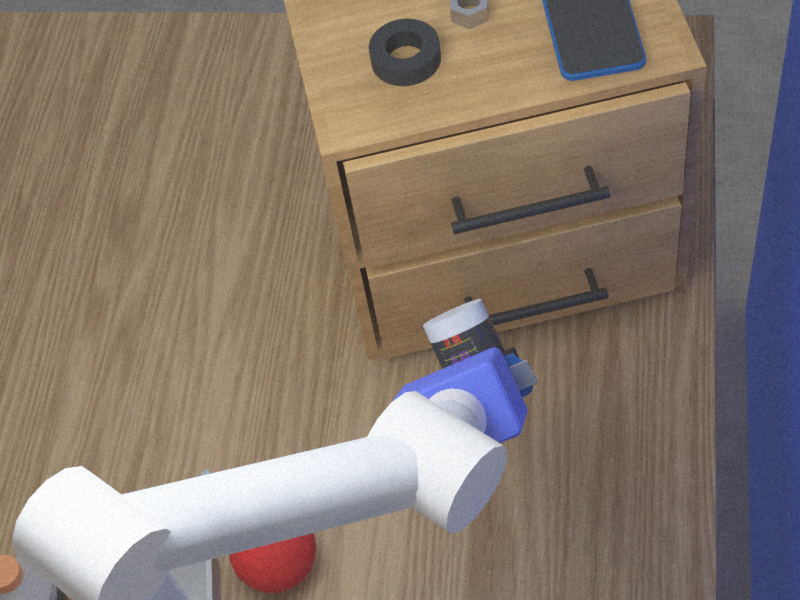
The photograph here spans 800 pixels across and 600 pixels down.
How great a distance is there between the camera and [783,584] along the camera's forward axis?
1.622 meters

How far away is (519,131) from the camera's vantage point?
1268 mm

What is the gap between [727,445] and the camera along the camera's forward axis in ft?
6.981

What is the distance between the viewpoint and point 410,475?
0.908m

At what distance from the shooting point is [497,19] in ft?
4.341

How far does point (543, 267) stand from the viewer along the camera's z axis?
4.715ft

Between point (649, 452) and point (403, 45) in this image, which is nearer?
point (403, 45)

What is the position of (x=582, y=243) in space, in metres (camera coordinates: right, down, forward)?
(0.171, -0.053, 1.418)

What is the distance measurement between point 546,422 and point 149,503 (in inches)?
26.48

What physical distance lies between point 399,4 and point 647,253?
1.121 ft

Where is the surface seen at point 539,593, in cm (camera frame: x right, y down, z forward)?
(12.6, 26.6, 136.8)

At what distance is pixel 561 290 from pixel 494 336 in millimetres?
288

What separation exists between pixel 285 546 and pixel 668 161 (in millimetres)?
484

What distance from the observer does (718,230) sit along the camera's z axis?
233.4cm

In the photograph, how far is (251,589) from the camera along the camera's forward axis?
1400mm

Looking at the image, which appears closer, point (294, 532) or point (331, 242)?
point (294, 532)

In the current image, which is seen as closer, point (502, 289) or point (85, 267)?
point (502, 289)
